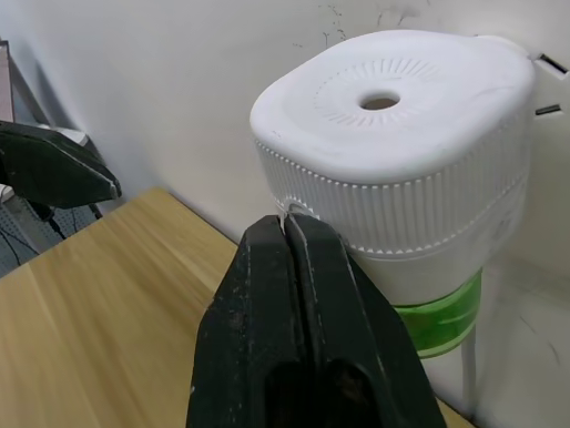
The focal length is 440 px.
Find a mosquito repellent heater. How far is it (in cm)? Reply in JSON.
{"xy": [394, 139], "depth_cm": 7.8}
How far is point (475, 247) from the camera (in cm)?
9.0
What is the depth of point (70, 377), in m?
0.37
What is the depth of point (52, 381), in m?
0.37
